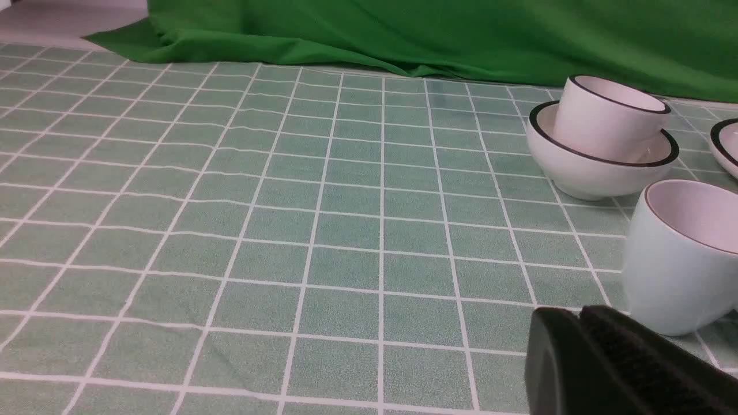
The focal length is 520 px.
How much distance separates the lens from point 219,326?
0.935ft

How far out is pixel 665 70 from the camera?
61.9 centimetres

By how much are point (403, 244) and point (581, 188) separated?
14.9 cm

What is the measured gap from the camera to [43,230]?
33.6 centimetres

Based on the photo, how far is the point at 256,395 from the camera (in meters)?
0.252

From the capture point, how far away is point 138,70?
557 millimetres

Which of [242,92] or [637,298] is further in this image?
[242,92]

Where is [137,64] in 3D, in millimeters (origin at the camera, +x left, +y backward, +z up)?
(253, -569, 162)

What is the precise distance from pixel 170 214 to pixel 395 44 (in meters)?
0.359

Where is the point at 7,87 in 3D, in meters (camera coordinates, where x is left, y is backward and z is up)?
(0.347, -0.498, 0.121)

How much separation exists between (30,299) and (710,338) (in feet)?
1.285

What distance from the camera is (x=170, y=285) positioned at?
1.007 ft

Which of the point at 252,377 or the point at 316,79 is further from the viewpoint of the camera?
the point at 316,79

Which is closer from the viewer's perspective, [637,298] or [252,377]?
[252,377]

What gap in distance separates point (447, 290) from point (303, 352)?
0.329 feet

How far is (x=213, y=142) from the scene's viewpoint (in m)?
0.447

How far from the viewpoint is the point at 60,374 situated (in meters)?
0.252

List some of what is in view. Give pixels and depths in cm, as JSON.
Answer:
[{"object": "cup", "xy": [683, 260], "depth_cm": 26.7}]
